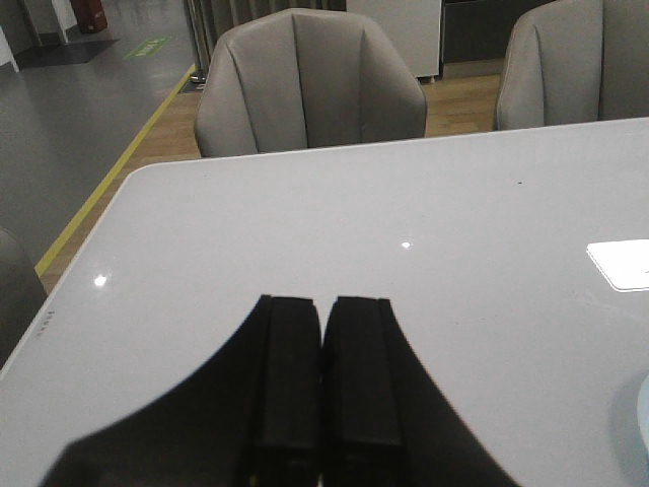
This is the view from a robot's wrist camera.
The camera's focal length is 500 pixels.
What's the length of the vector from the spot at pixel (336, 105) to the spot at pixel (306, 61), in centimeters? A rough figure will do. It comes to 12 cm.
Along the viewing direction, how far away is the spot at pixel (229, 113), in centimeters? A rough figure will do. About 105 cm from the camera.
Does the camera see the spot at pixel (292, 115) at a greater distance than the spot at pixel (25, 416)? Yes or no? yes
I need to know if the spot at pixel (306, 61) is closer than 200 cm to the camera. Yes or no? yes
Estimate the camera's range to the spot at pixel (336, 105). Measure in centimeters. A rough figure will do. That's 112 cm.
